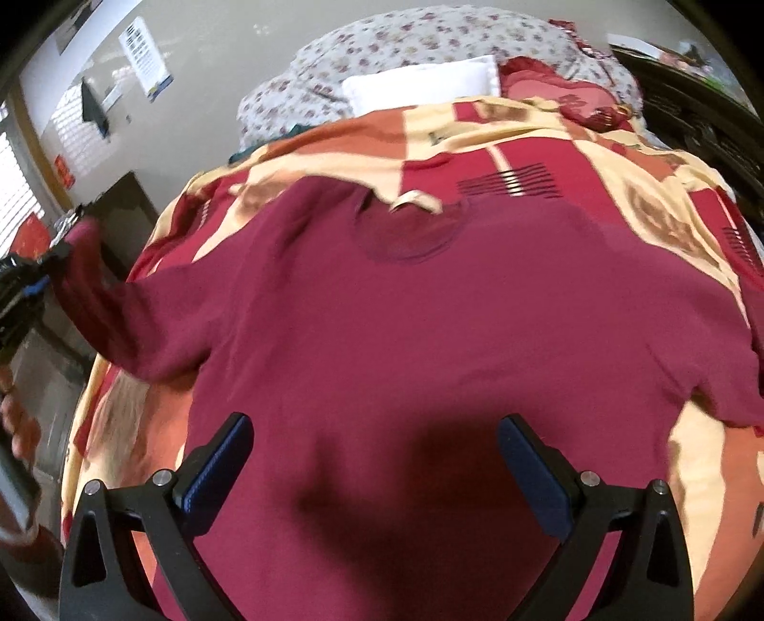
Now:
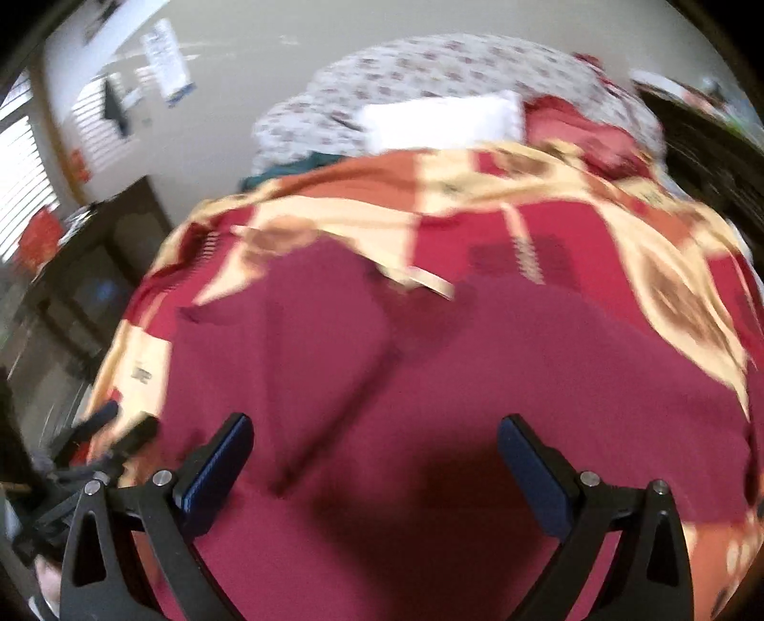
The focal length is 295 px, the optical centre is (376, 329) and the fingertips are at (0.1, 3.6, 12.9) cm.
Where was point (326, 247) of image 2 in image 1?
[323, 177]
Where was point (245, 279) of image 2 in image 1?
[243, 226]
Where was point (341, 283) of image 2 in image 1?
[338, 213]
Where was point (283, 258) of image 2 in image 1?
[281, 196]
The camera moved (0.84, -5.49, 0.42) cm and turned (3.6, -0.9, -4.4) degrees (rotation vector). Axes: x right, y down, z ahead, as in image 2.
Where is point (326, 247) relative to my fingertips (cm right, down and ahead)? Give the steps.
In image 1: (323, 177)
Lens distortion: too large to triangulate
Depth by eye ≈ 24.8 cm
Right of the camera ≈ -4.4 cm
Down from the camera ≈ -7.2 cm
Offset = (right, down, depth) − fingertips = (-4.4, -7.2, 24.8) − (0.1, 3.6, 12.9) = (-4.5, -10.8, 11.9) cm
Is that point where the fingertips would close? no
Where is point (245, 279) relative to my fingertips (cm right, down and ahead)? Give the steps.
In image 1: (243, 226)
Lens distortion: too large to triangulate
Depth by eye ≈ 31.9 cm
Right of the camera ≈ -15.5 cm
Down from the camera ≈ -5.9 cm
Offset = (right, down, depth) − fingertips = (-15.5, -5.9, 31.9) − (0.1, 3.6, 12.9) = (-15.6, -9.5, 19.0) cm
Is that point where the fingertips would close? no
